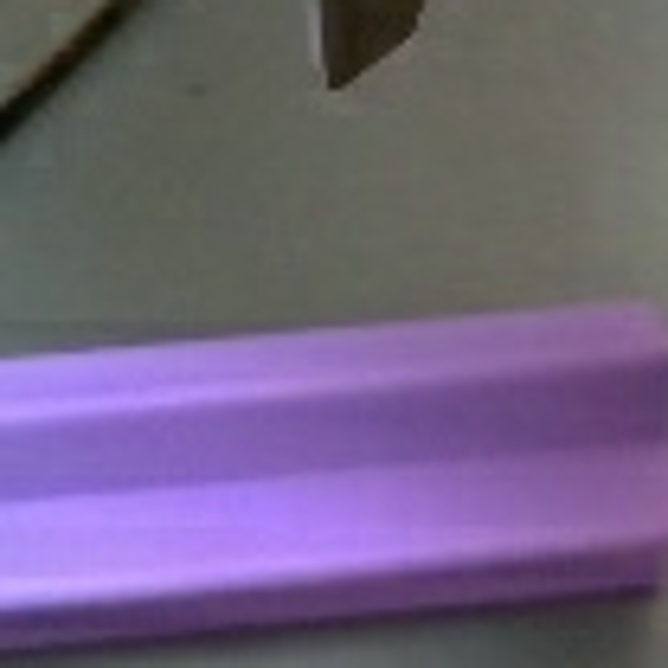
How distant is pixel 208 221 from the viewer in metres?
0.264

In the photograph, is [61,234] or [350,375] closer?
[350,375]

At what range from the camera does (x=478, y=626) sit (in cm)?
19.7

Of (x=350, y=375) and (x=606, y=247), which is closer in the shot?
(x=350, y=375)

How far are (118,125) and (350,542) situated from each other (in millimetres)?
142

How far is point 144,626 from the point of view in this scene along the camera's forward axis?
20.4cm

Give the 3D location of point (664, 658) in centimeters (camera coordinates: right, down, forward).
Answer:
(6.5, 4.8, 18.8)

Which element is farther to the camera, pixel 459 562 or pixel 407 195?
pixel 407 195

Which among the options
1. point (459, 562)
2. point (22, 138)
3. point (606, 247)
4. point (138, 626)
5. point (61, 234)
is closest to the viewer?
point (459, 562)

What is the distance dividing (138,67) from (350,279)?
0.293 feet

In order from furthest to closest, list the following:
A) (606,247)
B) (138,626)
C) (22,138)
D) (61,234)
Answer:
1. (22,138)
2. (61,234)
3. (606,247)
4. (138,626)

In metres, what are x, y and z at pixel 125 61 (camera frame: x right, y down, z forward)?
(-0.057, -0.057, 0.301)

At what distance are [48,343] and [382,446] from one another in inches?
3.99

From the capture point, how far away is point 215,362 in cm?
19.2

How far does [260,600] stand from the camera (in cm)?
18.8

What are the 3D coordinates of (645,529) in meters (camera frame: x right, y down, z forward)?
(0.055, 0.026, 0.172)

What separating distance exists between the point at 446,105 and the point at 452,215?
0.032 metres

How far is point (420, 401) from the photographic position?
17.9 centimetres

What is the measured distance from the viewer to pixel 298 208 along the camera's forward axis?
26.3cm

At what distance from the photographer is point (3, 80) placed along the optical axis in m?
0.286

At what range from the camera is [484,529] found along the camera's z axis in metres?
0.176

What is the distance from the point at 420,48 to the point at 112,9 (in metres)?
0.092

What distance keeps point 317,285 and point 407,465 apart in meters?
0.071
